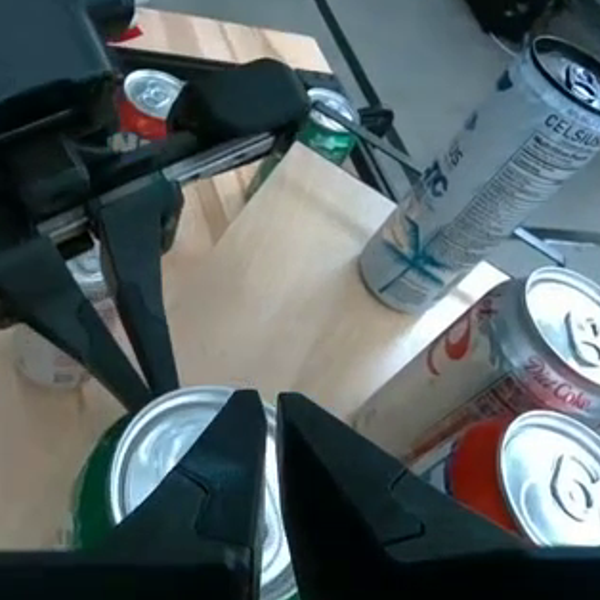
After the wrist spins the camera half a turn around its viewing axis, where would the silver can at (553, 115) be relative to the green can at (323, 134): right or left? Answer: left
With only the camera's flash as light, would the green can at (323, 134) receive more flash light than the silver can at (553, 115)? Answer: no
If the robot grabbed the green can at (323, 134) when it meant to grab the silver can at (553, 115), did it err to the right or left? Answer: left
